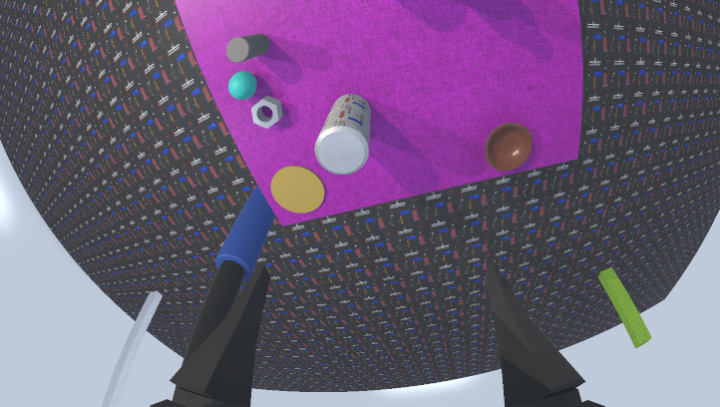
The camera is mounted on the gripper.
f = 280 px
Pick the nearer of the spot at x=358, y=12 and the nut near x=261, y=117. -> spot at x=358, y=12
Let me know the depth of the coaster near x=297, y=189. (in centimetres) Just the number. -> 44.7
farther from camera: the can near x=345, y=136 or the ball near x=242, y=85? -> ball
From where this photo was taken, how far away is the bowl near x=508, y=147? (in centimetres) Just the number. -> 38.2
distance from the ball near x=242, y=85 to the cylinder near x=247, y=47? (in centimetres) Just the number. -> 6.5
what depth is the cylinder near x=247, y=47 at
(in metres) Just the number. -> 0.259
